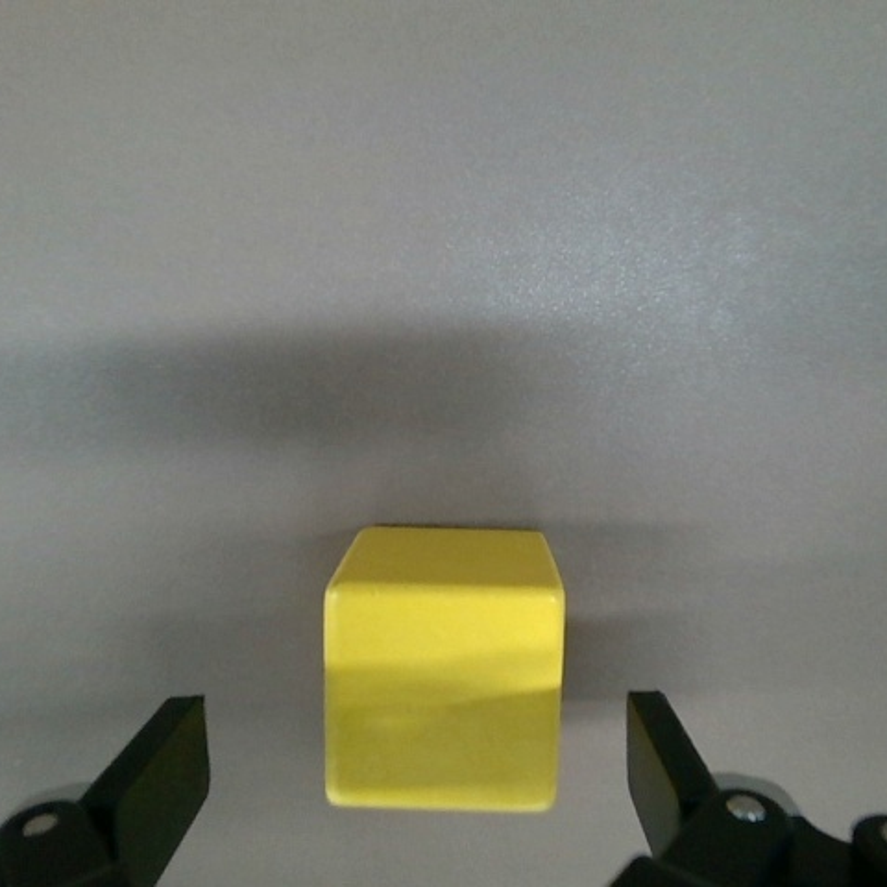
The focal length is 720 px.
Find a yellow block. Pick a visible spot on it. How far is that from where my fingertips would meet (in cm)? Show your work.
Where the fingertips would meet: pixel (417, 706), depth: about 16.4 cm
Yellow block: pixel (442, 618), depth: about 14.9 cm
Forward = object depth - fingertip depth = 14.9 - 16.4 = -1.5 cm
Right of the fingertips: about 0.6 cm
Down from the fingertips: about -2.4 cm
Straight-line distance = sqrt(forward^2 + right^2 + down^2) = sqrt((-1.5)^2 + 0.6^2 + (-2.4)^2) = 2.9 cm
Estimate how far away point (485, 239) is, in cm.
18.2
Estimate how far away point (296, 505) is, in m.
0.192
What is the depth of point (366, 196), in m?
0.181
